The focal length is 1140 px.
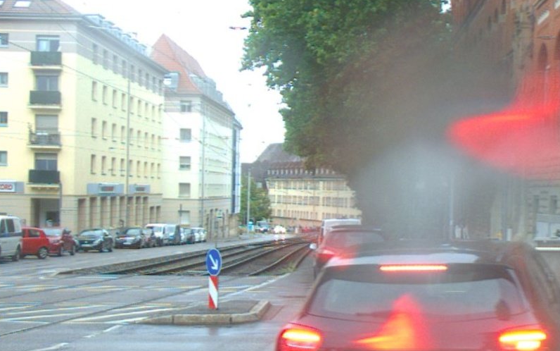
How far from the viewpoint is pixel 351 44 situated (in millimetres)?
47876

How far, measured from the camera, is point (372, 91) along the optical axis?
54321 millimetres

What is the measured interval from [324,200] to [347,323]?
0.64m

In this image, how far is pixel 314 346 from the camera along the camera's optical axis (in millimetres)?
5937

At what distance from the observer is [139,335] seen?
15951 mm

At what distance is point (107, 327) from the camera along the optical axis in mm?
17088

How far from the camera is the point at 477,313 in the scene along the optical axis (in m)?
5.79

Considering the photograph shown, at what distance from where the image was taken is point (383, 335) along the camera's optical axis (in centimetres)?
583

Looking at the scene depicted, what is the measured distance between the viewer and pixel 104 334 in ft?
52.5

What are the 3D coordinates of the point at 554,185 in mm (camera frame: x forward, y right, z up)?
(31422, 7657, -240)

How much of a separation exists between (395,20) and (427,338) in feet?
151

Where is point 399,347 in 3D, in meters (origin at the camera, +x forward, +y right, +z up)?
(5.74, 0.61, -0.83)

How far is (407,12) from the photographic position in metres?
49.2

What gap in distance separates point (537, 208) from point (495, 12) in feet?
72.6

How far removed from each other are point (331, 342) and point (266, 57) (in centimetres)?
4975

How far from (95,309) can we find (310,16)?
32084 mm

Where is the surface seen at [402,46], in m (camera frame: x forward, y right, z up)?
(53.98, 5.84, 5.81)
